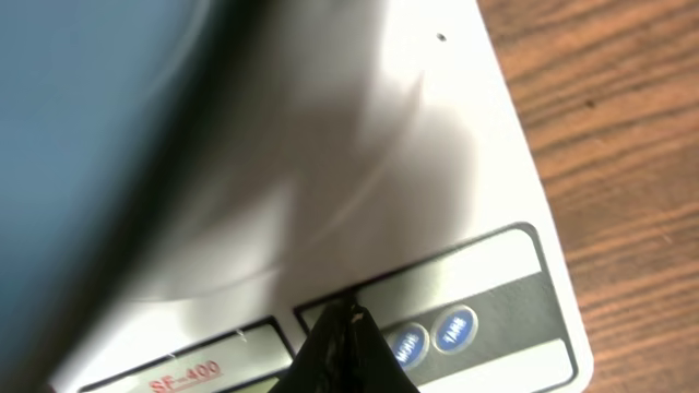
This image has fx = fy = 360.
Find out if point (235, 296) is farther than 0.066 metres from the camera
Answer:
Yep
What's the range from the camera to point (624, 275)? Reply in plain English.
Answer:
The range from the camera to point (624, 275) is 0.113 metres.
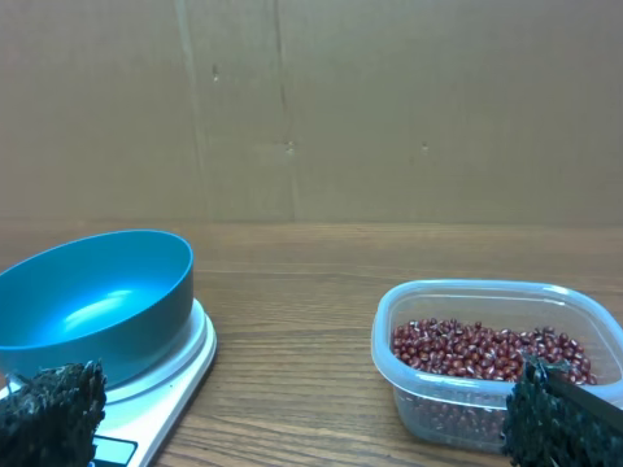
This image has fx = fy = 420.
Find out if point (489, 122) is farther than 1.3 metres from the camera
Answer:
Nope
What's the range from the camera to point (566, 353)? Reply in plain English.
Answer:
The range from the camera to point (566, 353) is 0.294 metres.
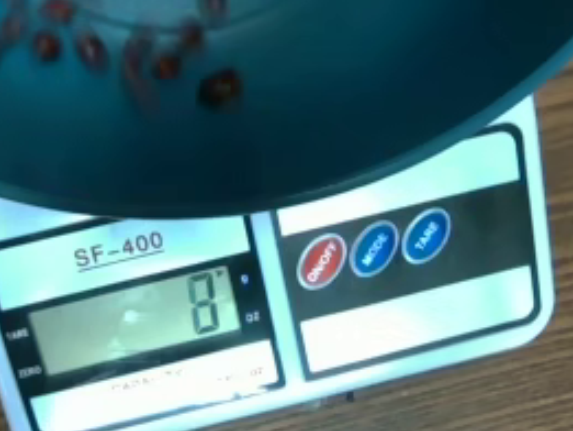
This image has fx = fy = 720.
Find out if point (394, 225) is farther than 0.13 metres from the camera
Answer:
Yep
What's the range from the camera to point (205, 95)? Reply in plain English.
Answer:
The range from the camera to point (205, 95) is 0.167 metres.
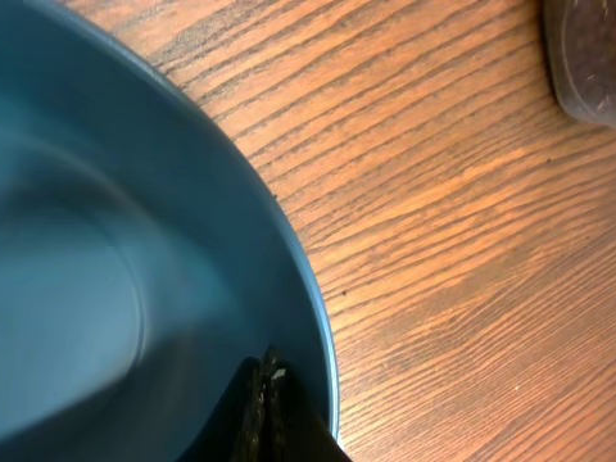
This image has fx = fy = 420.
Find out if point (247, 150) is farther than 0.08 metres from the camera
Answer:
Yep
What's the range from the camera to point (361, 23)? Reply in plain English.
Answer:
The range from the camera to point (361, 23) is 0.176 metres.
